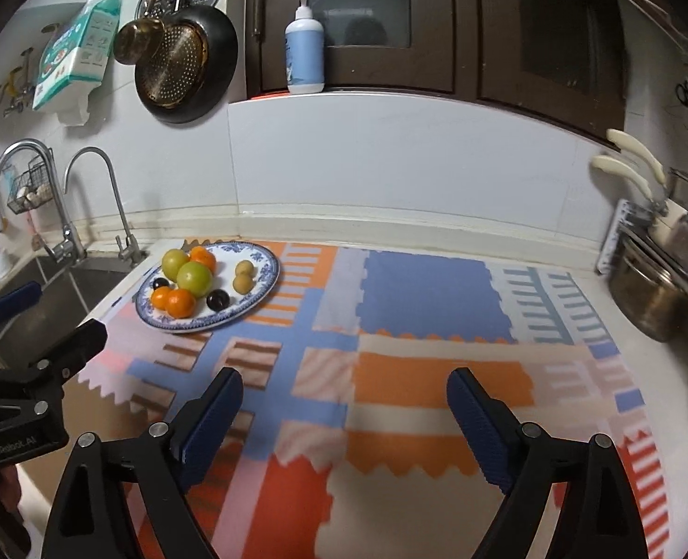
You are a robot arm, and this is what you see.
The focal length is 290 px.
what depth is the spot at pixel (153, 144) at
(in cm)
approx. 42.3cm
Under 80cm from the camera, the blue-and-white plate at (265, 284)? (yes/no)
yes
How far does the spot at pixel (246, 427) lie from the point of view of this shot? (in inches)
approx. 8.1in
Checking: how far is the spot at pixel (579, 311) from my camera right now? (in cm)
approx. 31.9cm
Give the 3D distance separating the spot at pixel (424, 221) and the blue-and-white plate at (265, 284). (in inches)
approx. 10.7in
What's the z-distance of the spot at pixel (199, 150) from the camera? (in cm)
approx. 42.8cm
